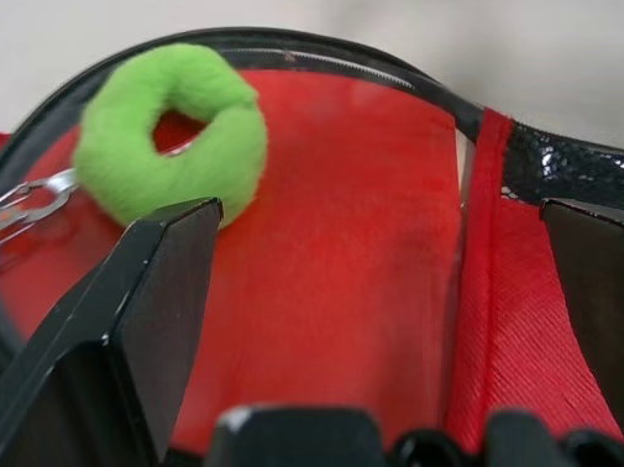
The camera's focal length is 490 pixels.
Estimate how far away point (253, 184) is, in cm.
15.3
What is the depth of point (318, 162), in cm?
17.4
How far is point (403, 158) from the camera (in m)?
0.17
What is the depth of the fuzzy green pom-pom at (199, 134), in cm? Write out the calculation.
Real size ≈ 5.5 cm
Edge pixels: (81, 133), (266, 136)
Size in pixels = √((266 − 81)² + (136 − 133)²) = 185 px
Depth = focal length × real size ÷ size in pixels = 490 × 5.5 ÷ 185 = 14.6 cm
